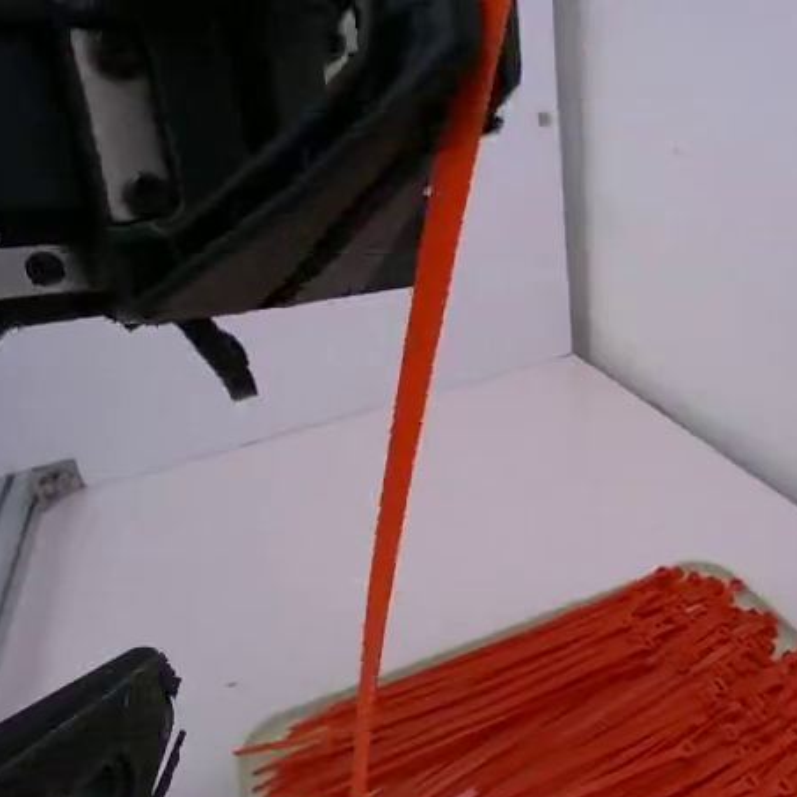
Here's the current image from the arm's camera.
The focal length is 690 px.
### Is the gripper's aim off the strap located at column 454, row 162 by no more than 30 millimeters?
no

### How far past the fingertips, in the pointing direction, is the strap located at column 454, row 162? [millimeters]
24

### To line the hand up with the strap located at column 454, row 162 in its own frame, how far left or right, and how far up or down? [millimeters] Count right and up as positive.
(-6, 65)

